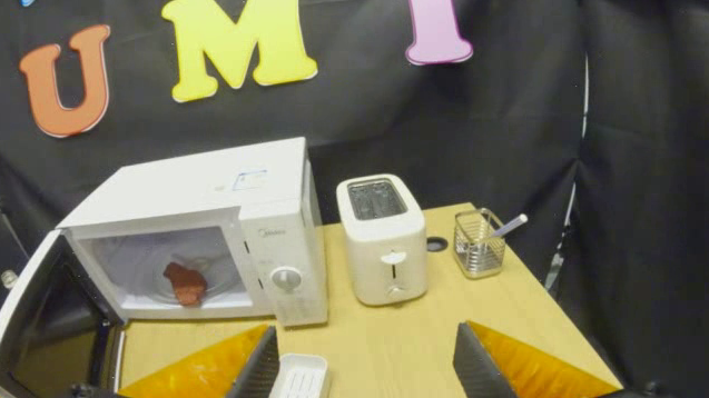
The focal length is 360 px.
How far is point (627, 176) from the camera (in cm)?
75.4
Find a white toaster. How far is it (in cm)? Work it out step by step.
Position in the image: (385, 227)
Opposite edges: (347, 245), (425, 231)
Size in pixels = sqrt((425 - 347)^2 + (245 - 231)^2) = 79 px
Actual size: about 12.0 cm
Distance from the camera = focal length * actual size / size in pixels = 360 * 12.0 / 79 = 54.7 cm
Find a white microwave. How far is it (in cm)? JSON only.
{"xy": [212, 210], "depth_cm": 43.4}
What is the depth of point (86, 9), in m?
0.57
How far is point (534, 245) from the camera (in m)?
1.09
